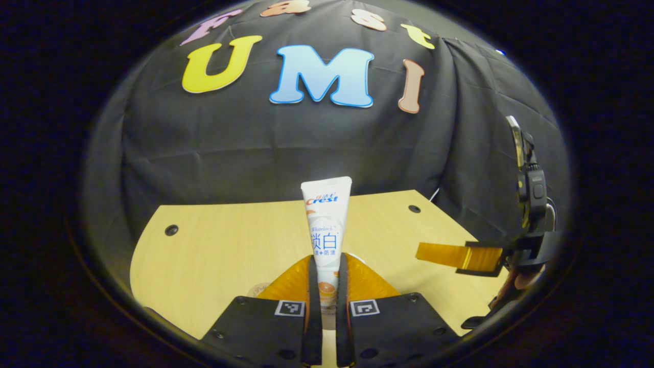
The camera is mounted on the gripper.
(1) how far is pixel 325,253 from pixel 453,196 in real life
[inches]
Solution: About 32.6 in, straight-line.
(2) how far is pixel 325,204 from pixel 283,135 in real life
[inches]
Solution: About 21.2 in, straight-line.
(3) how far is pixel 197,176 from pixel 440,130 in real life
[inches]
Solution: About 42.3 in, straight-line.
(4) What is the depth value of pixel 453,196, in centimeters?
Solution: 64.5 cm, roughly.
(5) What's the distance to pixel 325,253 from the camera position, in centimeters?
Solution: Roughly 12.0 cm.
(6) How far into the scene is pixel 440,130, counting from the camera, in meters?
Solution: 0.560 m, roughly.
